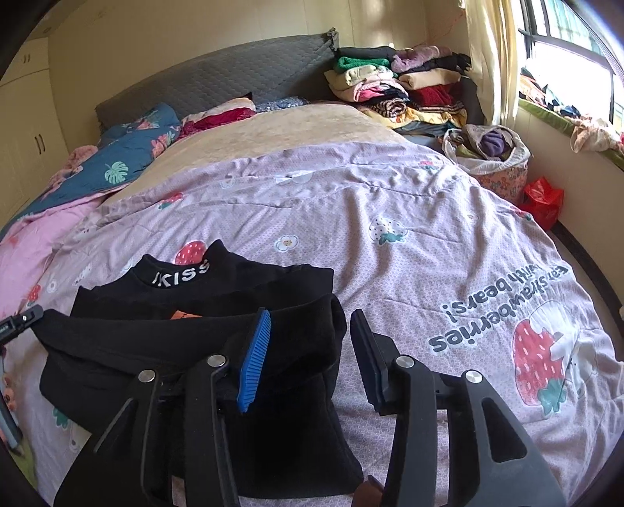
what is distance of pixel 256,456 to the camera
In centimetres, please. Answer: 12.5 cm.
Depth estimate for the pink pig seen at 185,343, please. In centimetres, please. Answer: Not in the image.
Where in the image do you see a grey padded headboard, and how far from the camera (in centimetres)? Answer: 218,82, 137.4 cm
